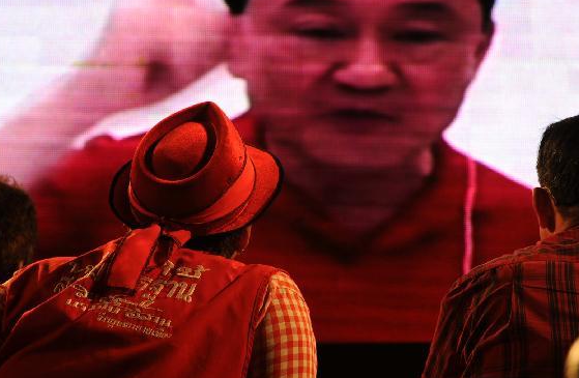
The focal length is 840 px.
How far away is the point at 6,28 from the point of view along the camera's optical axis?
7.08 ft

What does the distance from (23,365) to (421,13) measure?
145 cm

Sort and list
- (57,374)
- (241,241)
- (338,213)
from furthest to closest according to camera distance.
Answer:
(338,213)
(241,241)
(57,374)

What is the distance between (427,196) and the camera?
206cm

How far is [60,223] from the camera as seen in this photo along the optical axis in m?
2.08

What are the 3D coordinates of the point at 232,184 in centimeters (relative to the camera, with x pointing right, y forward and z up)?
(-8, 115, 1)

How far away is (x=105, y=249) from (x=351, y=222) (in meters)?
1.03

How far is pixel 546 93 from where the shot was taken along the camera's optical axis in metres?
2.07

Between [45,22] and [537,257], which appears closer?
[537,257]

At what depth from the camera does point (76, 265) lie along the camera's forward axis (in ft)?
3.60

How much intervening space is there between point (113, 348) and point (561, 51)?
1515 millimetres

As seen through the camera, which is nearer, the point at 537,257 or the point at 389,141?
the point at 537,257

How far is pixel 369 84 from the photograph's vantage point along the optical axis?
6.91ft

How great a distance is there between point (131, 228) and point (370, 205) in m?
0.86

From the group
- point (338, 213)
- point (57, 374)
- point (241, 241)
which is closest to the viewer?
point (57, 374)

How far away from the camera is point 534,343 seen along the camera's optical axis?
107 cm

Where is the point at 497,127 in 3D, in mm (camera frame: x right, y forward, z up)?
(521, 2070, 153)

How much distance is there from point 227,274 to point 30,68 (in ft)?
4.20

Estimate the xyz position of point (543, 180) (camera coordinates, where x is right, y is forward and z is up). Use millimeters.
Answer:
(376, 1225, 12)

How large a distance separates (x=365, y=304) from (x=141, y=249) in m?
1.04

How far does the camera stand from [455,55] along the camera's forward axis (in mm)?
2112

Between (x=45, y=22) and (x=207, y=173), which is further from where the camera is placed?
(x=45, y=22)

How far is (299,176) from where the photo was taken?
2.08m
